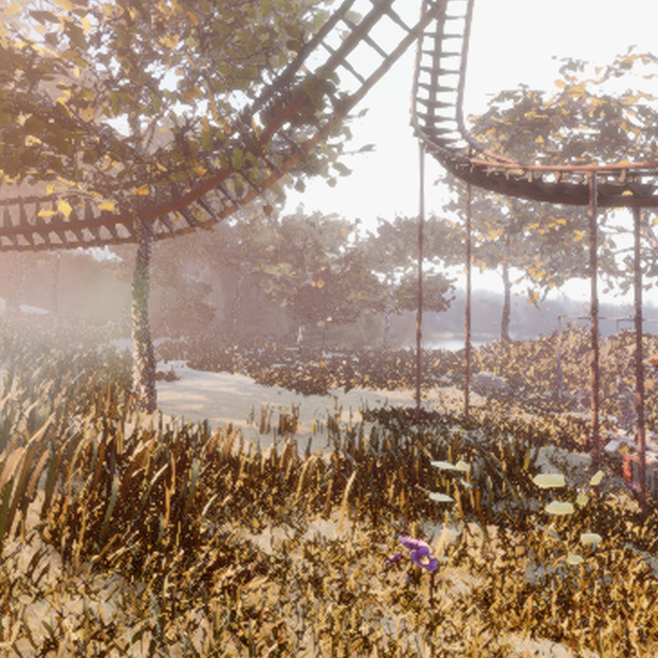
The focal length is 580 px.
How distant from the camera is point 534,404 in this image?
4131 centimetres

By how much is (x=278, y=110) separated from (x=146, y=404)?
10943 mm

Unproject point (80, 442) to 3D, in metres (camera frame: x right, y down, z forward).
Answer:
(-4.30, 1.91, 9.64)

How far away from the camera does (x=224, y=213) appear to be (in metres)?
19.1

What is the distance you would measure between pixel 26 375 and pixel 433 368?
40432 millimetres

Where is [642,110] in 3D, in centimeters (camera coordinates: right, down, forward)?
(2107, -1535, 4202)

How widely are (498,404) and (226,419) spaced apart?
1816 centimetres

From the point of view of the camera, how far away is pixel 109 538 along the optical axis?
275 inches

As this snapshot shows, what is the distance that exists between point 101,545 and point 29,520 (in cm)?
129

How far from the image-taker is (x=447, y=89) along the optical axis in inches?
1071

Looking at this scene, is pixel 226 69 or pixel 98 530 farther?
pixel 226 69

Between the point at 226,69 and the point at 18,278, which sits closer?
the point at 226,69

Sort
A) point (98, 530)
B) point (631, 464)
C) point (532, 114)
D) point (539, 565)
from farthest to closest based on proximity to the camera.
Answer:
point (532, 114)
point (631, 464)
point (539, 565)
point (98, 530)

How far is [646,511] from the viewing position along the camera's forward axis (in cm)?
1874

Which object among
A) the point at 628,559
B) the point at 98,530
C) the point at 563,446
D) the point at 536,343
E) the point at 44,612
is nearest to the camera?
the point at 44,612

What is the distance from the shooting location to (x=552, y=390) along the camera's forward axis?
165ft

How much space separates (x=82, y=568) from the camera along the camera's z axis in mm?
6049

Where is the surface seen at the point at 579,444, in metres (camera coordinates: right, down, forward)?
(8.85, 3.95, 23.82)

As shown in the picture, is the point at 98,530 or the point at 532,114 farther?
the point at 532,114

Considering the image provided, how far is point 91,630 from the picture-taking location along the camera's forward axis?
16.1 ft

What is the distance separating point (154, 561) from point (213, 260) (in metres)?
67.0

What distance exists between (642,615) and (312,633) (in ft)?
15.6

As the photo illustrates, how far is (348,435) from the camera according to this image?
17735mm
